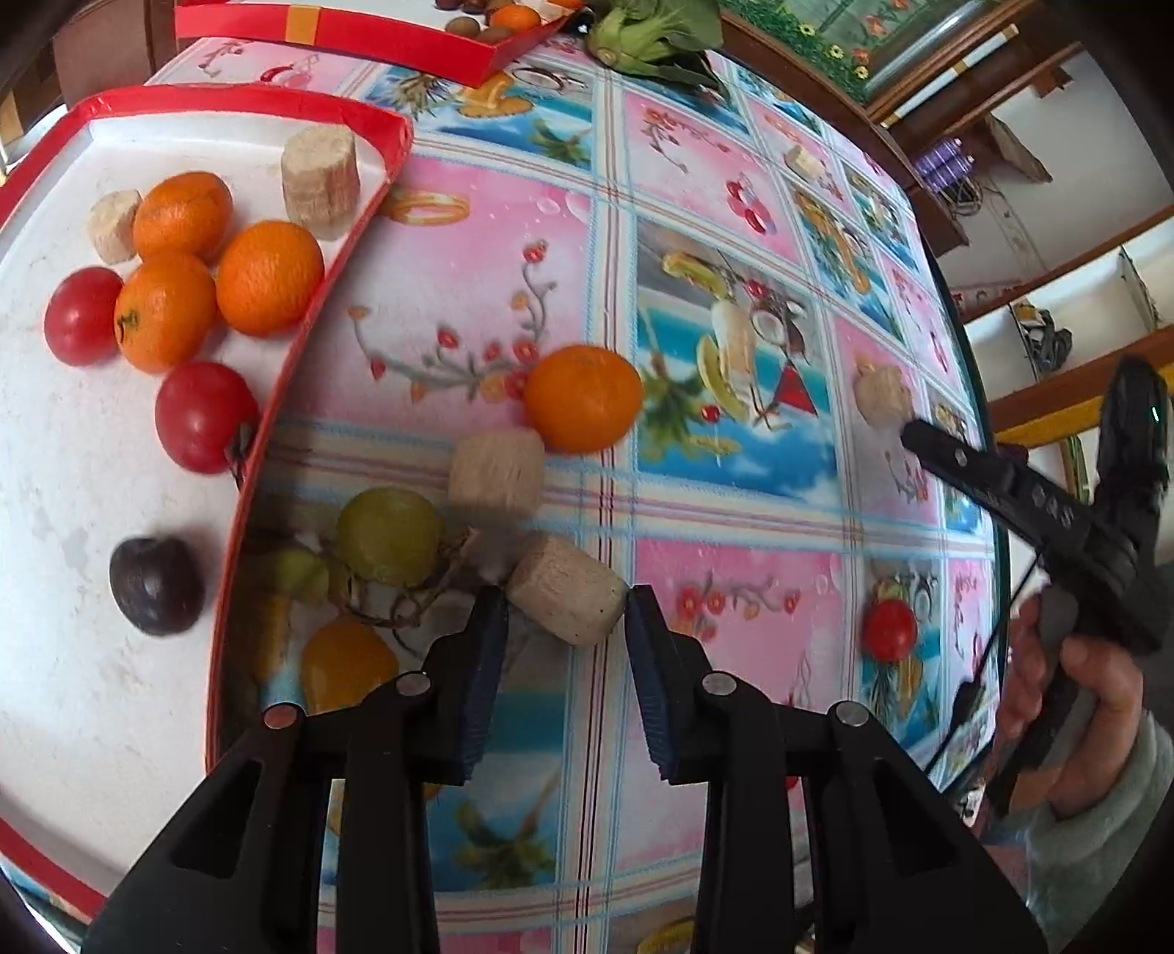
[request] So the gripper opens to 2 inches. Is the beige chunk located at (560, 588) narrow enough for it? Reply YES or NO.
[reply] YES
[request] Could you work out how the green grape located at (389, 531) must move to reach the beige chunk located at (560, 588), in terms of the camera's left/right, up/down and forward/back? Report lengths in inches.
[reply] 1.7 inches to the right, 0.6 inches down, 0.2 inches forward
